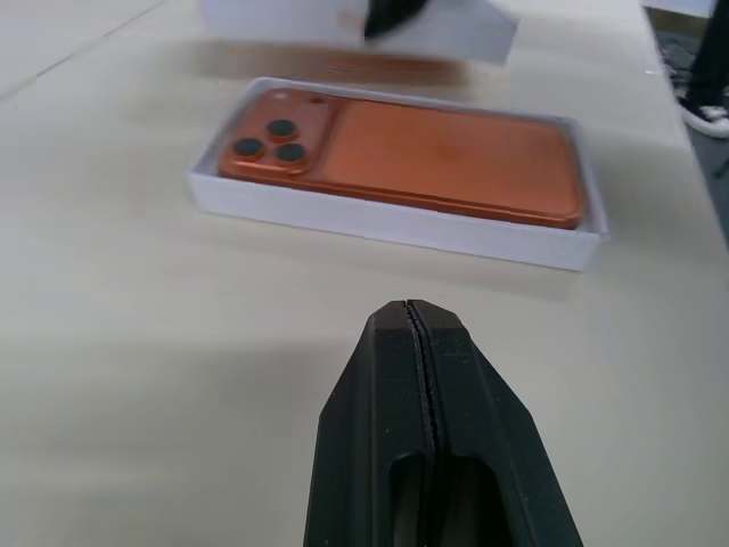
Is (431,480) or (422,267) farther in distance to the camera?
(422,267)

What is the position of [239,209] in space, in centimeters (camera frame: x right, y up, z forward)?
(-5.7, 3.0, 20.7)

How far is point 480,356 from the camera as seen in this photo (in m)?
0.075

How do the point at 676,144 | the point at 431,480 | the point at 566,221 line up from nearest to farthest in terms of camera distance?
the point at 431,480 → the point at 566,221 → the point at 676,144

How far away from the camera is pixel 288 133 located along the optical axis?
20.8 cm

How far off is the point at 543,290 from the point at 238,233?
0.141m

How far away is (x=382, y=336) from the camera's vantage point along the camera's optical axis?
0.250 ft

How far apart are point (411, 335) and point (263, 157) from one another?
148mm

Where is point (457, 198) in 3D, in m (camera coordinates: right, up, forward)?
(0.038, 0.031, 0.185)

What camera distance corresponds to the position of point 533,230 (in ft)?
0.600

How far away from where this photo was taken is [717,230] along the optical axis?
0.224 m

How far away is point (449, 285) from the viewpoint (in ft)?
0.635

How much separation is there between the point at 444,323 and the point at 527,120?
0.187m

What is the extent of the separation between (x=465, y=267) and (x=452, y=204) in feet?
0.103

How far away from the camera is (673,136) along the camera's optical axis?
0.285 meters

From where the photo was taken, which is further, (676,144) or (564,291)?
(676,144)

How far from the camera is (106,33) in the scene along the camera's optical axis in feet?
1.154
